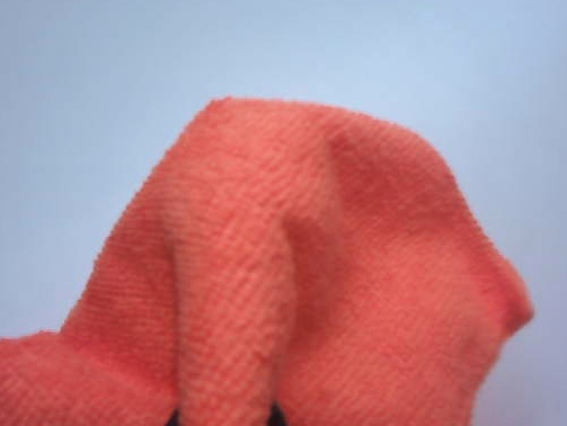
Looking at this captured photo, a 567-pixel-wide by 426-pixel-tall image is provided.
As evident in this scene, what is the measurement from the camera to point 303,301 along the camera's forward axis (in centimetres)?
10.1

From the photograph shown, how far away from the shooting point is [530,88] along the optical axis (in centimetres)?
27.7

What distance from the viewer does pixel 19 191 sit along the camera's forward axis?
0.239 metres

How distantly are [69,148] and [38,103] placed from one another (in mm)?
38

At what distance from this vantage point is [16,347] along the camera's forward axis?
0.100 meters

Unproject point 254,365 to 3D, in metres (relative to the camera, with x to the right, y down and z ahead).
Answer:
(-0.004, 0.023, 0.079)

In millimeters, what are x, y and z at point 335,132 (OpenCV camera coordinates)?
(10, -16, 100)

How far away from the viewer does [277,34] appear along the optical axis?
0.299 metres

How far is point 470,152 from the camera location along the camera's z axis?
0.253 meters

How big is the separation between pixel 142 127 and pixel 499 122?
0.602 ft

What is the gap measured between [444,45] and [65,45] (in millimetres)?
219

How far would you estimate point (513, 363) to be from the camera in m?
0.199

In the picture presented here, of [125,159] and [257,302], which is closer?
[257,302]

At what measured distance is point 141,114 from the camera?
265 mm

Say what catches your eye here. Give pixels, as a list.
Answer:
- orange cloth (294, 294)

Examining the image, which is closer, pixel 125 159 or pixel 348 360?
pixel 348 360

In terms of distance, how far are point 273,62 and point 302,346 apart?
0.216 metres

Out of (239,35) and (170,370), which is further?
(239,35)
